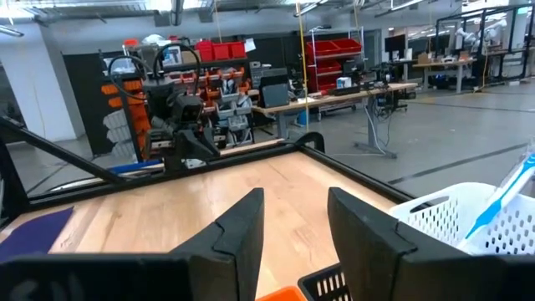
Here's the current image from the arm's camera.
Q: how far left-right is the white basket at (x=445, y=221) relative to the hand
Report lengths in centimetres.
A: 20.2 centimetres to the right
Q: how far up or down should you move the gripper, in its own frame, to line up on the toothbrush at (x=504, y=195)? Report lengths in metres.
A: 0.091 metres down
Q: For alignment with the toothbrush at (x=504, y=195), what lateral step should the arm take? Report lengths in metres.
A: 0.246 metres to the right
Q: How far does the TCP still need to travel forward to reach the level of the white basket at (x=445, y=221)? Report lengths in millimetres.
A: Approx. 178 millimetres
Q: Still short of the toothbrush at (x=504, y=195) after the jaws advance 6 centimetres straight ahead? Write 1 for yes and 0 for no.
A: 1
